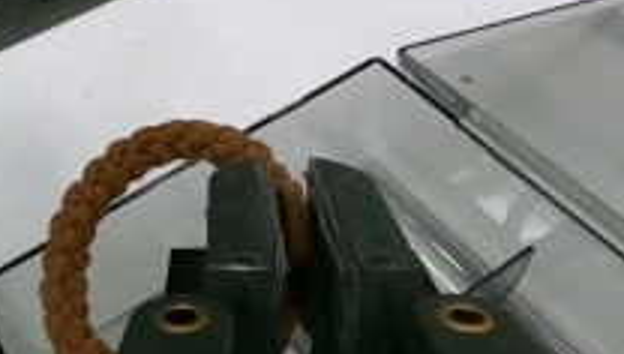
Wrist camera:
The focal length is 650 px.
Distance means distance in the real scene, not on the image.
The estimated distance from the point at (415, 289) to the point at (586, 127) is 6 inches.
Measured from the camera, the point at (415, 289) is 3 inches away.
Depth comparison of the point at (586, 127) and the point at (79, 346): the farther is the point at (586, 127).
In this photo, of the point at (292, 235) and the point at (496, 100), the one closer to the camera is the point at (292, 235).
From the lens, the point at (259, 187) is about 4 inches away.
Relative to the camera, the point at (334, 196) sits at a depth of 4 inches.
